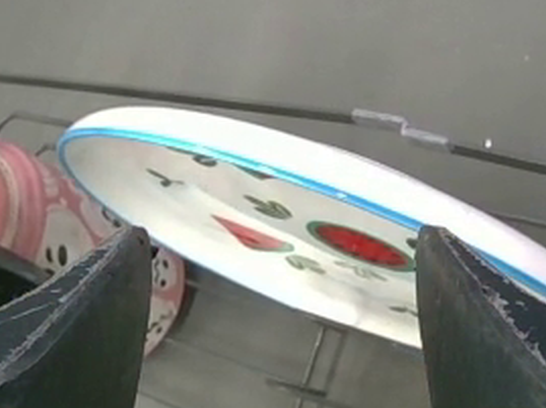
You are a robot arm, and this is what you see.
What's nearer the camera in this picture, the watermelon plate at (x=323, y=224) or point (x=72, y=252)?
the watermelon plate at (x=323, y=224)
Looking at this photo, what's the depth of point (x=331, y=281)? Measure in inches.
roughly 13.8 in
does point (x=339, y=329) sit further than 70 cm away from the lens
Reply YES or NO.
NO
